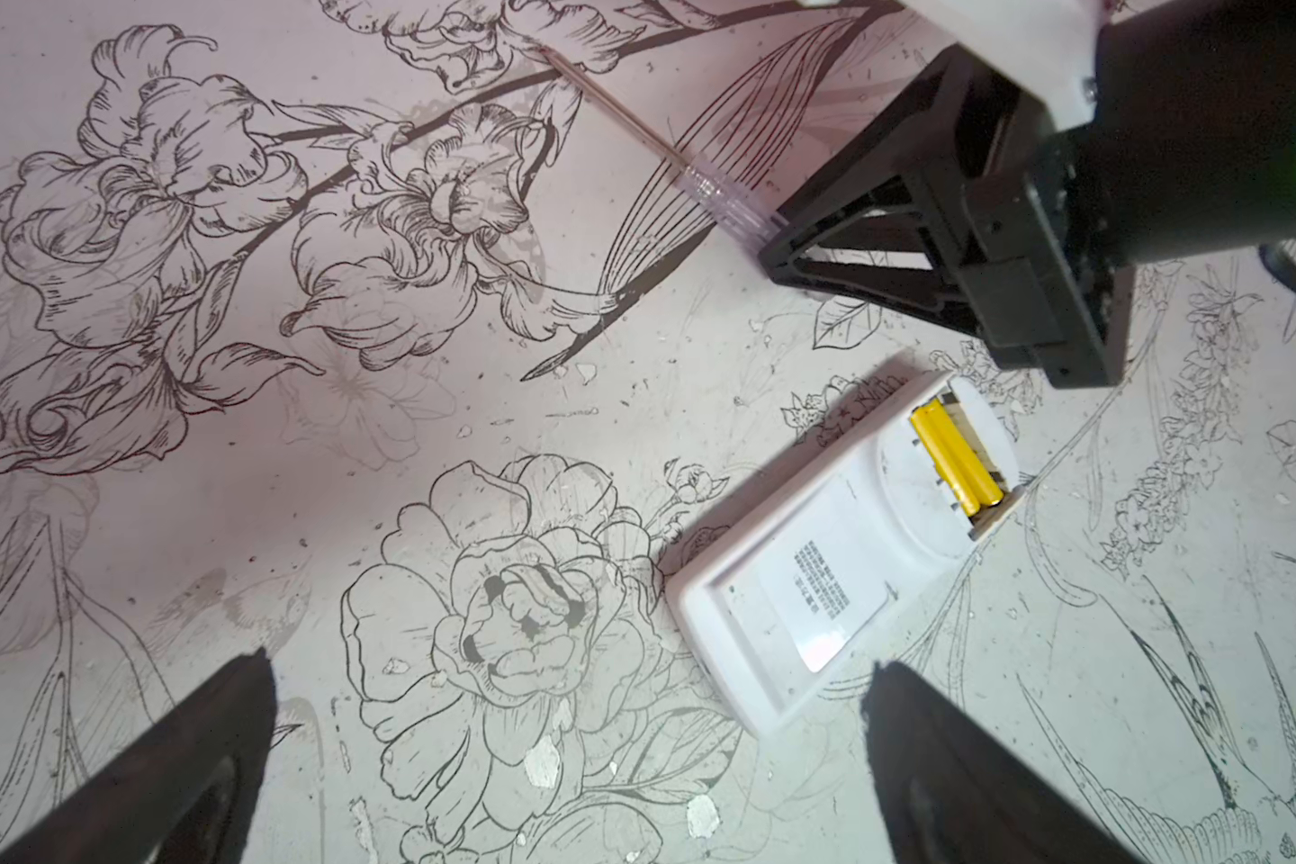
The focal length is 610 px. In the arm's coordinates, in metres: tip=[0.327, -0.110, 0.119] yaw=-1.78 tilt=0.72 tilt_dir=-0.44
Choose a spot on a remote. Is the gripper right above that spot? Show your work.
Remote: pixel (812, 571)
Going straight down, the gripper lands at: (491, 599)
Gap right in the image ≈ 0.108 m
Gap up in the image ≈ 0.008 m
Image right, in the arm's axes = (cos(yaw), sin(yaw)) = (cos(-1.78), sin(-1.78)) = (-0.208, -0.978)
Image up, in the arm's axes = (-sin(yaw), cos(yaw)) = (0.978, -0.208)
Move = gap right * image right + gap up * image up = 0.108 * (-0.208, -0.978) + 0.008 * (0.978, -0.208) = (-0.015, -0.107) m
Target = tip + move = (0.327, -0.110) + (-0.015, -0.107) = (0.312, -0.217) m
Length of the move = sqrt((-0.015)^2 + (-0.107)^2) = 0.108 m
Lined up (within 0.02 m)? 0.108 >= 0.02, so no
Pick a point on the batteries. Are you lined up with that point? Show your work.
Batteries: pixel (956, 461)
Going straight down, the gripper lands at: (491, 599)
Gap right in the image ≈ 0.176 m
Gap up in the image ≈ 0.043 m
Image right, in the arm's axes = (cos(yaw), sin(yaw)) = (cos(-1.78), sin(-1.78)) = (-0.208, -0.978)
Image up, in the arm's axes = (-sin(yaw), cos(yaw)) = (0.978, -0.208)
Move = gap right * image right + gap up * image up = 0.176 * (-0.208, -0.978) + 0.043 * (0.978, -0.208) = (0.005, -0.181) m
Target = tip + move = (0.327, -0.110) + (0.005, -0.181) = (0.332, -0.291) m
Length of the move = sqrt(0.005^2 + (-0.181)^2) = 0.181 m
Lined up (within 0.02 m)? 0.181 >= 0.02, so no
